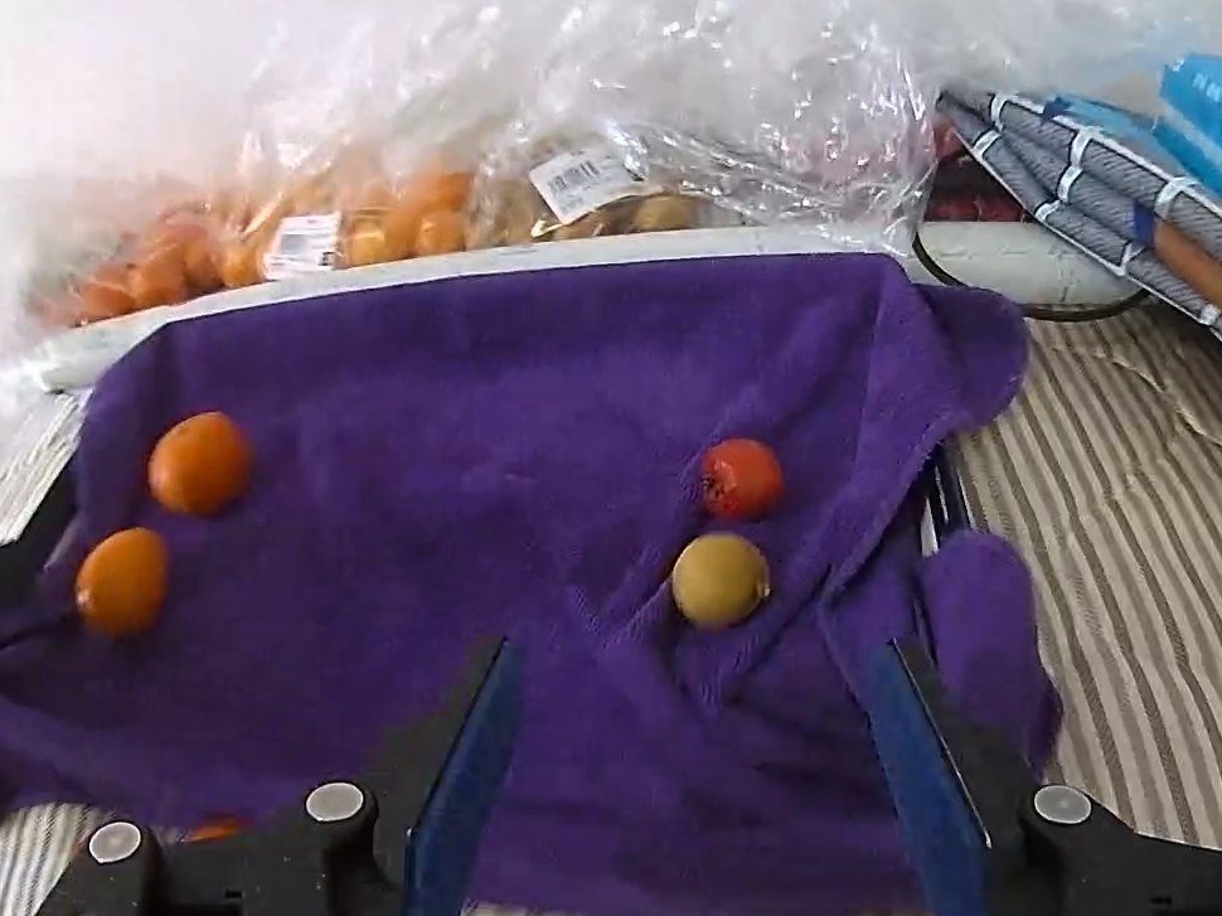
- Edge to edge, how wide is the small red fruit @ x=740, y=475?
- ~2.3 centimeters.
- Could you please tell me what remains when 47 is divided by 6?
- A remainder of 5
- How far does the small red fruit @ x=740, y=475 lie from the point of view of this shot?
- ~21.7 centimeters.
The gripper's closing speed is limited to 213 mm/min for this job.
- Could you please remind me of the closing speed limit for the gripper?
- 213 mm/min
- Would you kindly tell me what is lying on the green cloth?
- The cloth is purple, with fruit-like items on it.
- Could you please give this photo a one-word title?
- Fruit
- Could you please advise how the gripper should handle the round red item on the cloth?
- Close the jaws slowly and hold it gently so it isn't squashed or bruised.
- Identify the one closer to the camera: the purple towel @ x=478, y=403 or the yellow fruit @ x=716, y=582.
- The yellow fruit.
